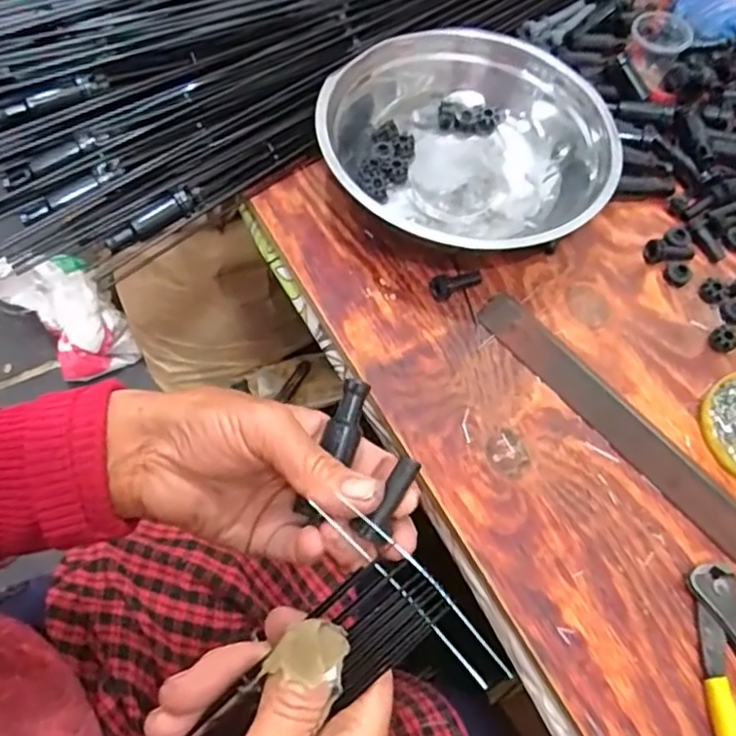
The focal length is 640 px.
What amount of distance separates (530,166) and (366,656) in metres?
0.42

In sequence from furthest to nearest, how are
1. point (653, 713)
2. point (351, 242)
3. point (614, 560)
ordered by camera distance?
point (351, 242)
point (614, 560)
point (653, 713)

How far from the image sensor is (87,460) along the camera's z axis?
29.0cm

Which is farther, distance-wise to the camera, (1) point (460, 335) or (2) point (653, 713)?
(1) point (460, 335)

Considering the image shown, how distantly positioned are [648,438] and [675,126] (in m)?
0.31

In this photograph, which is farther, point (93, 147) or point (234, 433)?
point (93, 147)

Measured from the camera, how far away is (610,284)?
49.7 centimetres

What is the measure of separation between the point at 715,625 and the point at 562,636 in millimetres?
90

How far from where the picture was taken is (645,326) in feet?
1.58

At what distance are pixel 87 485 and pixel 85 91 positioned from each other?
0.31 meters

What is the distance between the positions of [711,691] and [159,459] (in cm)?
32.6

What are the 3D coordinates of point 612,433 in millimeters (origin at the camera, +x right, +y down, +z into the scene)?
(162, 43, 425)

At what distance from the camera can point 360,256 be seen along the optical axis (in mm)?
484

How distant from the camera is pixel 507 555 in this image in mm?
392

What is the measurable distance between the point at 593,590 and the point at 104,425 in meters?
0.29

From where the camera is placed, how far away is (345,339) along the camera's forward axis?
1.492 feet

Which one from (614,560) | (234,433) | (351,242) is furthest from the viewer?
(351,242)

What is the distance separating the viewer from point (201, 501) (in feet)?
0.97

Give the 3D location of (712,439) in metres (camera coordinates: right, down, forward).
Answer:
(0.234, 0.049, 0.438)

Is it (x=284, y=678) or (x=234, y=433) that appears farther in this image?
(x=234, y=433)

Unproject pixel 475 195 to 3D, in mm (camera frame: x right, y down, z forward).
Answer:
(88, -141, 524)

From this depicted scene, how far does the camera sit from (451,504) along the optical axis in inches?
15.79

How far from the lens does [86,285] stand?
121.8cm
